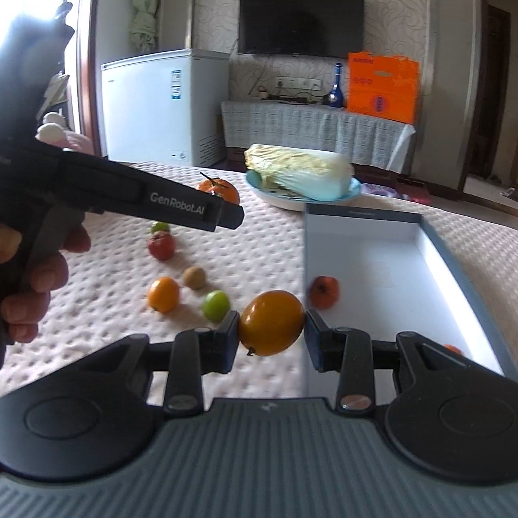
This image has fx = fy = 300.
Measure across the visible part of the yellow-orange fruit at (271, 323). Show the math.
True span ≈ 3.0 cm
Edges: (271, 291), (271, 355)
Apparent span = 355 − 291 = 64 px
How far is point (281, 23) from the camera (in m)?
1.674
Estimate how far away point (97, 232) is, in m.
0.388
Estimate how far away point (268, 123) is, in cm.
176.5
